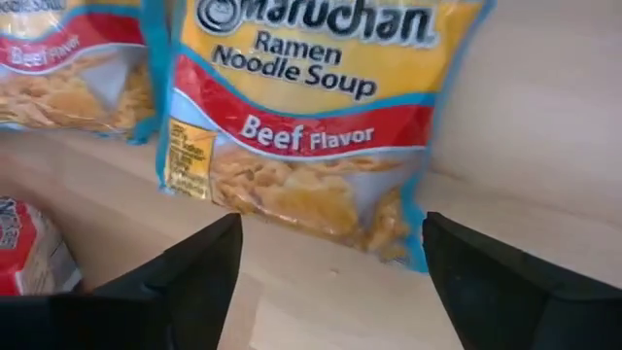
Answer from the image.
- How far are the spot at (381, 210) and the spot at (325, 136) from each other?
(A) 0.077 metres (B) 0.036 metres (C) 0.008 metres (D) 0.017 metres
- (B)
- What's the depth to the spot at (381, 210)?
(A) 0.122 metres (B) 0.082 metres
- (A)
- how far the spot at (588, 260) from the spot at (511, 158)
(A) 0.033 metres (B) 0.081 metres (C) 0.021 metres (D) 0.052 metres
- (D)
- Is the spot at (164, 269) located more distant from the camera compared to the spot at (325, 136)?
(A) Yes (B) No
- (B)
- The spot at (354, 233) or the spot at (69, 86): which one is nearer the camera?
(A) the spot at (69, 86) (B) the spot at (354, 233)
- (B)
- How distant is the spot at (69, 86) from the spot at (164, 269)?
(A) 0.153 metres (B) 0.311 metres (C) 0.075 metres (D) 0.037 metres
- (A)
- How far into the scene is the spot at (588, 260), counting from the camera?
(A) 0.066 metres (B) 0.130 metres
- (B)
- Estimate how far from the lens the spot at (511, 158) is.
(A) 0.134 metres (B) 0.065 metres
- (A)
